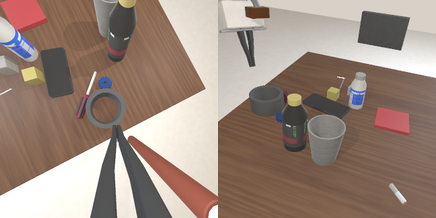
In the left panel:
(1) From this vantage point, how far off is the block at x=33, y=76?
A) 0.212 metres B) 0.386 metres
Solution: A
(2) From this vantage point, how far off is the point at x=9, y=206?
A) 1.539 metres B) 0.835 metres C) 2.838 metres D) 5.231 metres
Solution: B
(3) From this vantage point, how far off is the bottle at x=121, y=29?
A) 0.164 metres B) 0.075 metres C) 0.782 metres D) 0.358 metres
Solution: A
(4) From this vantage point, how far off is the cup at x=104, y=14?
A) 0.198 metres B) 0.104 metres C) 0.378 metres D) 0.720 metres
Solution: A
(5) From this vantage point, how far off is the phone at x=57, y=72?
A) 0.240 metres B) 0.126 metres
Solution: A
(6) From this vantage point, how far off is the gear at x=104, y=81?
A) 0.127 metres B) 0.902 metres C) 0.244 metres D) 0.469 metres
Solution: C
